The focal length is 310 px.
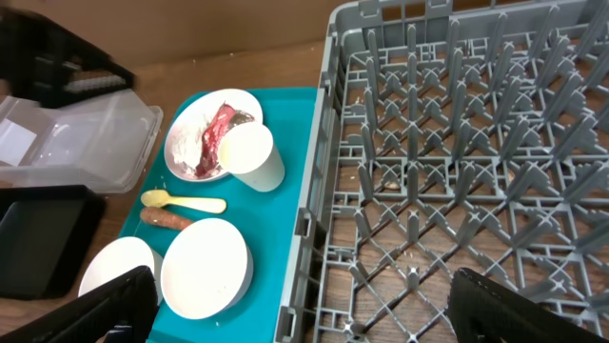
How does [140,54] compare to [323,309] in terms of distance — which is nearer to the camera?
[323,309]

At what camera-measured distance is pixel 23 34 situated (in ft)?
0.845

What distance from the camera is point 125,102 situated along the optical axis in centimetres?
53.2

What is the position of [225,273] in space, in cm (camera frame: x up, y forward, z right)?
(-13.5, 40.0, -9.8)

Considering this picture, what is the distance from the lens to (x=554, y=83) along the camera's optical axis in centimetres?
40.6

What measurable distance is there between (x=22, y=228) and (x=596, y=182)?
2.833ft

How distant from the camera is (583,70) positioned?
40.6 cm

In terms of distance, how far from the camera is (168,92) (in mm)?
657

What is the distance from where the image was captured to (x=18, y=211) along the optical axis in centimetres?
60.9

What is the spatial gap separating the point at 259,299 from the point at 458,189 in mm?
272

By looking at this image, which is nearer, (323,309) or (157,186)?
(323,309)

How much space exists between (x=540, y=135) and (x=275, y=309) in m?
0.392

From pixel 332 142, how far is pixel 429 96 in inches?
6.68

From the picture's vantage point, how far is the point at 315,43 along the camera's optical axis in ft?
1.944

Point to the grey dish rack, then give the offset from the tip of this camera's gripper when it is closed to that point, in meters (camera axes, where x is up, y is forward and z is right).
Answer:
(458, 143), offset (0.067, 0.279, 0.190)

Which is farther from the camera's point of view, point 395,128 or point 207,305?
point 395,128

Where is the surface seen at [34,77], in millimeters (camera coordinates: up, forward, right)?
(81, 267, -233)

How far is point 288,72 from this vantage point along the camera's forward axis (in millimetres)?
575
